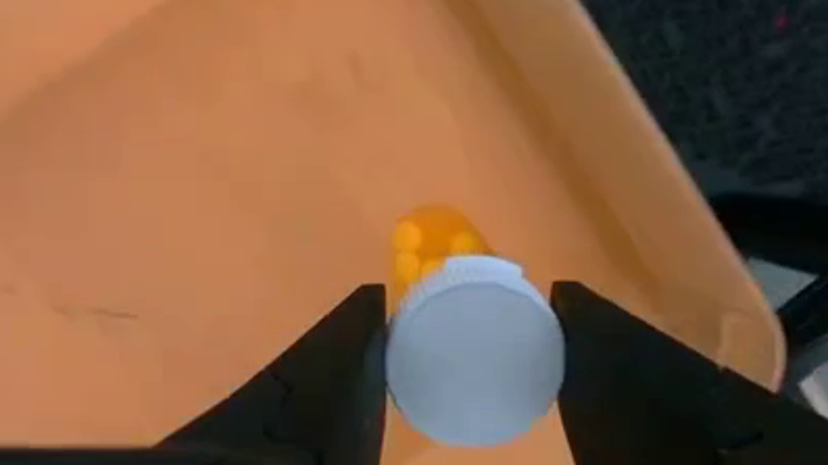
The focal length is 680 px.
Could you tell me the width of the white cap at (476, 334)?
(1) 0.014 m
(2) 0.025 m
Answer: 2
